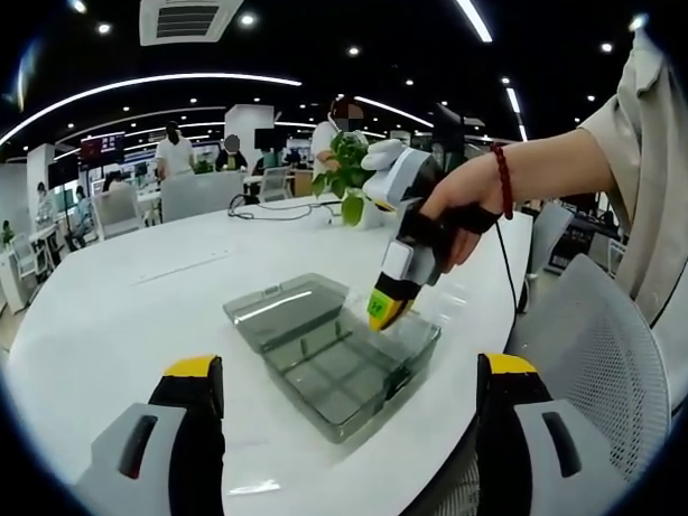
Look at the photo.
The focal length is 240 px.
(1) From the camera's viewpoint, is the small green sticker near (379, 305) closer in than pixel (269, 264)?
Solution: yes
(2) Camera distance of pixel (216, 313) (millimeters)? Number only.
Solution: 319
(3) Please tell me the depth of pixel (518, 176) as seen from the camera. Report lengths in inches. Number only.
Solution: 5.9
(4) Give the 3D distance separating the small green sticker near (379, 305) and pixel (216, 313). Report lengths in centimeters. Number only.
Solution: 25.3
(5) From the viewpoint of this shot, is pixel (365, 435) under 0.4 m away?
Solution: yes
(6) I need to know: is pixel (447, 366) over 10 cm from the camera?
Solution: yes
